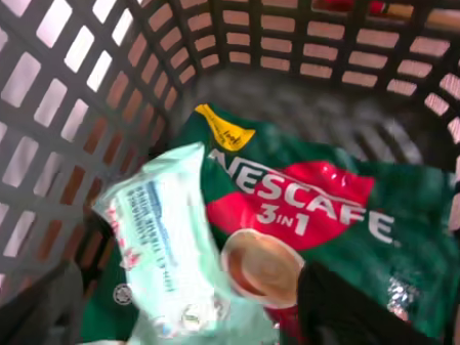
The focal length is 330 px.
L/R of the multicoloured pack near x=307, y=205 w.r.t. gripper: right
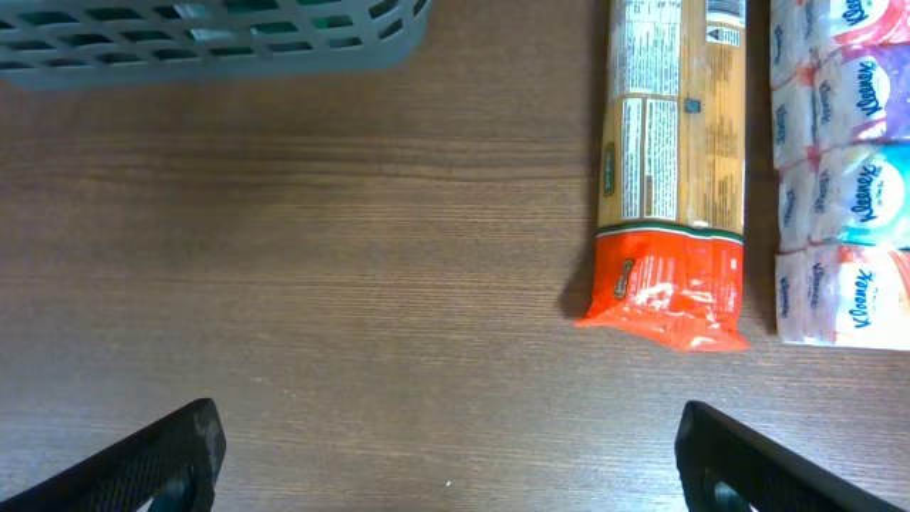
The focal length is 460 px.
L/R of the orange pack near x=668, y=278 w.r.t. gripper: right
